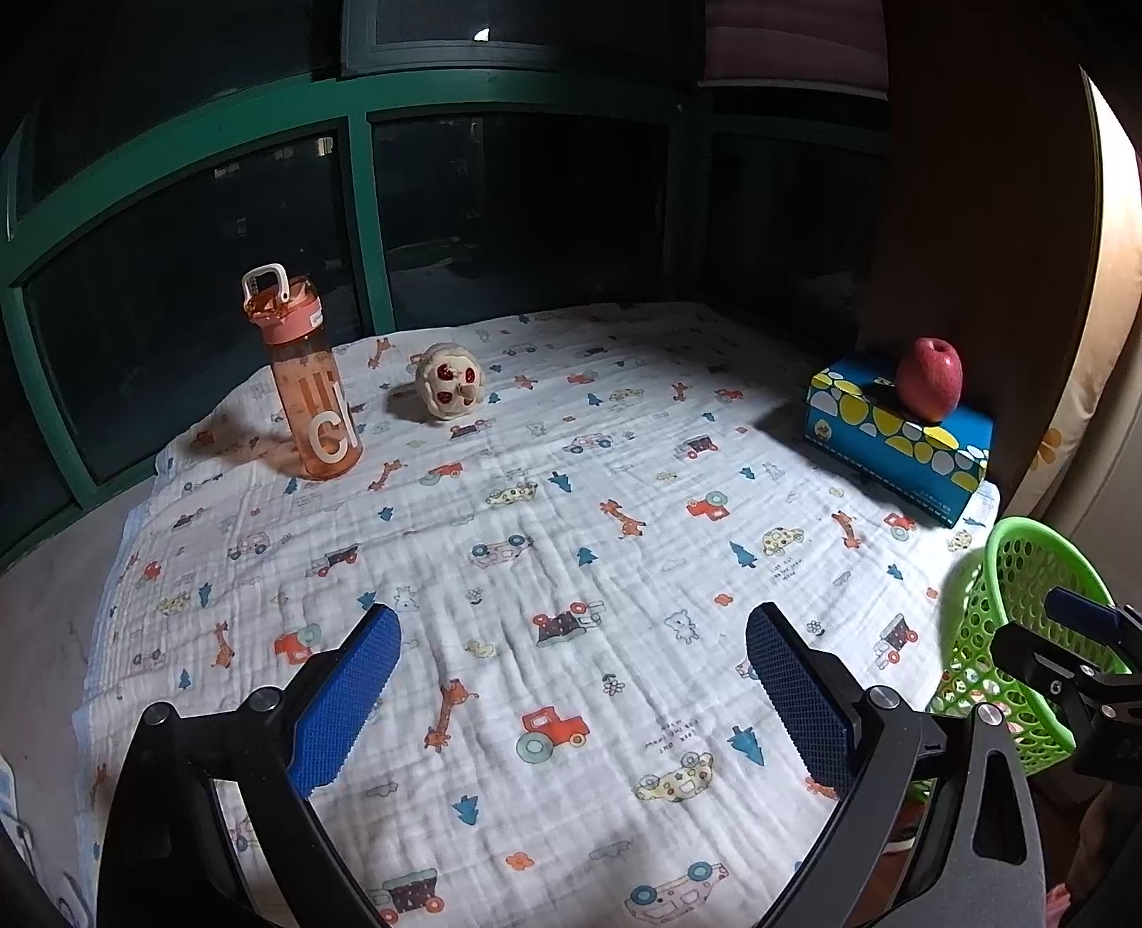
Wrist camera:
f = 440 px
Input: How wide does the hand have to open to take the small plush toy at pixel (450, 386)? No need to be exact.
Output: 8 centimeters
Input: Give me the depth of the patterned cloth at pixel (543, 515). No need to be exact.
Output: 39 centimeters
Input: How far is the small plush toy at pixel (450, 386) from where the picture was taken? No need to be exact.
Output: 48 centimeters
